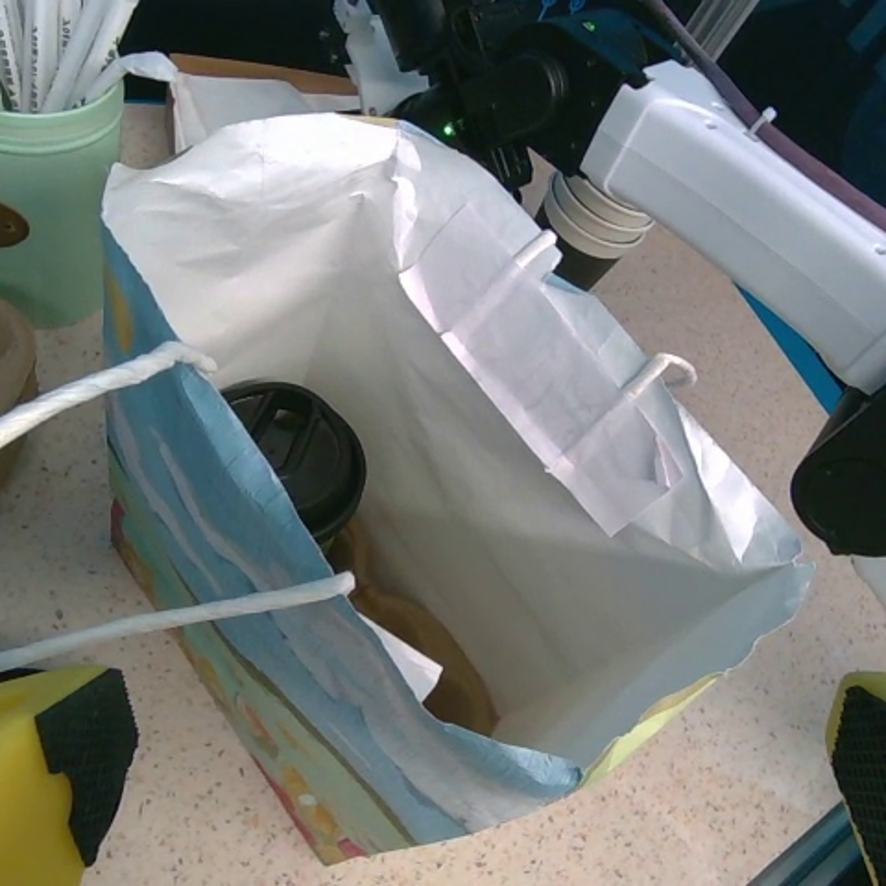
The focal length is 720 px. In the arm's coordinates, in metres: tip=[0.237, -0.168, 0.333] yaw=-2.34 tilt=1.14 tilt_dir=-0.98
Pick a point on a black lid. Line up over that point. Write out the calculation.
Black lid: pixel (290, 453)
Where the gripper would land: (193, 876)
Gap right in the image ≈ -0.006 m (measured parallel to the ground, though from here the point appears right of the landing spot)
Gap up in the image ≈ 0.159 m
Image right, in the arm's axes = (cos(yaw), sin(yaw)) = (cos(-2.34), sin(-2.34)) = (-0.696, -0.718)
Image up, in the arm's axes = (-sin(yaw), cos(yaw)) = (0.718, -0.696)
Move = gap right · image right + gap up · image up = -0.006 · (-0.696, -0.718) + 0.159 · (0.718, -0.696) = (0.118, -0.106) m
New position = tip + move = (0.237, -0.168) + (0.118, -0.106) = (0.355, -0.274) m
Distance to move = √(0.118² + (-0.106)²) = 0.159 m
Lined up before moving (within 0.02 m)? 0.159 ≥ 0.02, so no
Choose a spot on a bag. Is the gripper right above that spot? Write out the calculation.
Bag: pixel (484, 370)
Where the gripper would land: (193, 876)
Gap right in the image ≈ 0.048 m
Gap up in the image ≈ 0.156 m
Image right, in the arm's axes = (cos(yaw), sin(yaw)) = (cos(-2.34), sin(-2.34)) = (-0.696, -0.718)
Image up, in the arm's axes = (-sin(yaw), cos(yaw)) = (0.718, -0.696)
Move = gap right · image right + gap up · image up = 0.048 · (-0.696, -0.718) + 0.156 · (0.718, -0.696) = (0.079, -0.143) m
New position = tip + move = (0.237, -0.168) + (0.079, -0.143) = (0.316, -0.311) m
Distance to move = √(0.079² + (-0.143)²) = 0.163 m
Lined up (within 0.02 m)? 0.163 ≥ 0.02, so no
